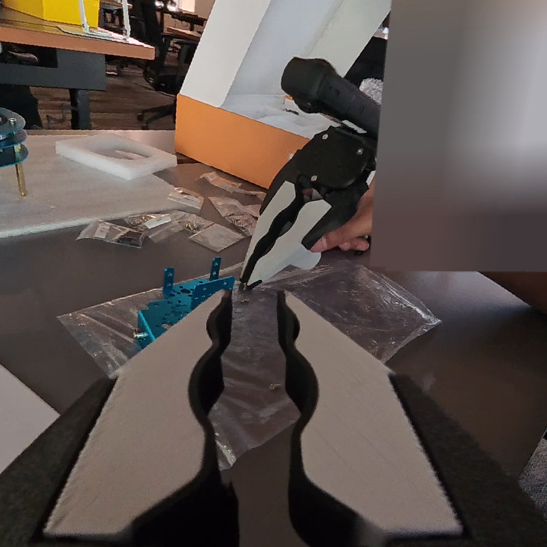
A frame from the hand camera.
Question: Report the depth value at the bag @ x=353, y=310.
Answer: 391 mm.

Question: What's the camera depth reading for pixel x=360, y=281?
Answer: 446 mm.

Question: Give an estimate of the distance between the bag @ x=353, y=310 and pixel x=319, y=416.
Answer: 317 mm.

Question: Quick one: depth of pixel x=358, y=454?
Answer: 72 mm.

